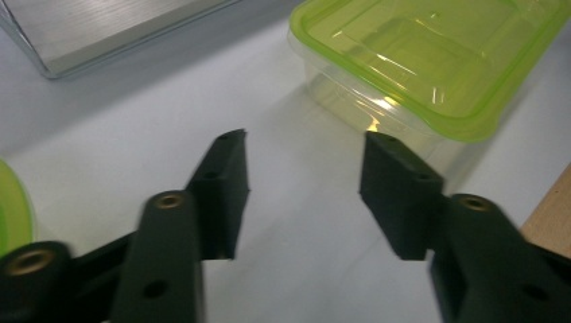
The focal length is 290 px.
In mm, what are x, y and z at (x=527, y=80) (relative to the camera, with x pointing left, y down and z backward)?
(-176, -60, -211)

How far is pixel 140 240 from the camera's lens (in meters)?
0.062

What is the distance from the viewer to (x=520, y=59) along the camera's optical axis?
14.5 centimetres

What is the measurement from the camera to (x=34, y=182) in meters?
0.152

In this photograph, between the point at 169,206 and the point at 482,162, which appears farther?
the point at 482,162

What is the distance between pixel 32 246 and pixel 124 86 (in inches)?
6.04

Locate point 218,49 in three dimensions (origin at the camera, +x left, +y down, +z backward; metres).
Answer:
(0.049, -0.082, -0.212)

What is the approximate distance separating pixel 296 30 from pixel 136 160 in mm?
112

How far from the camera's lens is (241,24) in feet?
0.746

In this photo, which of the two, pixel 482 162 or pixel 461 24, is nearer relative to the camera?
pixel 482 162

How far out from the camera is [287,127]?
0.179m

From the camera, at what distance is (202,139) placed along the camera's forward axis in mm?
171

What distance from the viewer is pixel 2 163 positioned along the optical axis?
15.7 centimetres

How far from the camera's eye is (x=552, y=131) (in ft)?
0.616

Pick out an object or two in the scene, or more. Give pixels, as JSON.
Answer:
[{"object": "container", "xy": [430, 61]}]

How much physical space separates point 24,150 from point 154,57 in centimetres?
9.5

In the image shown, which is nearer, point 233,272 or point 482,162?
point 233,272

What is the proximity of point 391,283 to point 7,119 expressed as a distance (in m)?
0.232
